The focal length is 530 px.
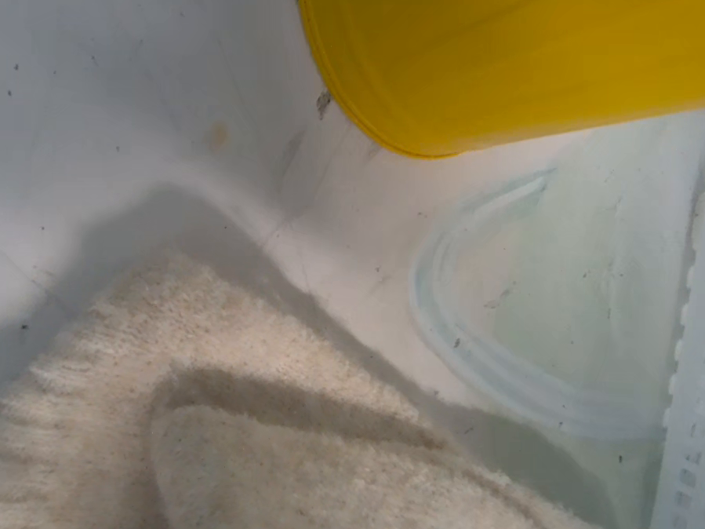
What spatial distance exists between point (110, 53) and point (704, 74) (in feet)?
0.39

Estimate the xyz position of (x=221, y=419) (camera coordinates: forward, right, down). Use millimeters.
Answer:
(133, -35, 39)

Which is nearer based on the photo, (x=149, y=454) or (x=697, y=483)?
(x=149, y=454)

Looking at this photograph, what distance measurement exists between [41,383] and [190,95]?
0.08 m

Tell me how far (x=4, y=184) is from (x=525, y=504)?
0.722 ft

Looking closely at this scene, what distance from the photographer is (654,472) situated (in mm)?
272

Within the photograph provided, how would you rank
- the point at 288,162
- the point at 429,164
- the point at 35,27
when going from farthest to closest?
the point at 429,164, the point at 288,162, the point at 35,27

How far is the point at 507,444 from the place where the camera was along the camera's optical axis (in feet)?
0.71

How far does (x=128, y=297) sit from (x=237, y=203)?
0.04 m

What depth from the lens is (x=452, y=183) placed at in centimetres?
18.8

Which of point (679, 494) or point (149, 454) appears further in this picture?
point (679, 494)

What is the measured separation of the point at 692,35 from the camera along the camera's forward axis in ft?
0.32

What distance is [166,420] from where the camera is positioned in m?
0.13

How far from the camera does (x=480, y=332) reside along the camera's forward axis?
20.3cm

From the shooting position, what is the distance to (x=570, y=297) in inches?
8.93

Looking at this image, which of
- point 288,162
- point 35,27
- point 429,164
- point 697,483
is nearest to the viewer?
point 35,27

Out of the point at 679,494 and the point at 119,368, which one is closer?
the point at 119,368

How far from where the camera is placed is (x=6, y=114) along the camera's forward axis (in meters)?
0.12

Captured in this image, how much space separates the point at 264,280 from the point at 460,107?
65 millimetres

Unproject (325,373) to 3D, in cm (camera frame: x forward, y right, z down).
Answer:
(16.3, -0.9, 3.3)

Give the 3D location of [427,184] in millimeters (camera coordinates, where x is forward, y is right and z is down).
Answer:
(182, 23, -22)

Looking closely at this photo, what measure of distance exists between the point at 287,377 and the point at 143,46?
9.1 cm

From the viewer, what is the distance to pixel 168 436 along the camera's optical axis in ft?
0.42
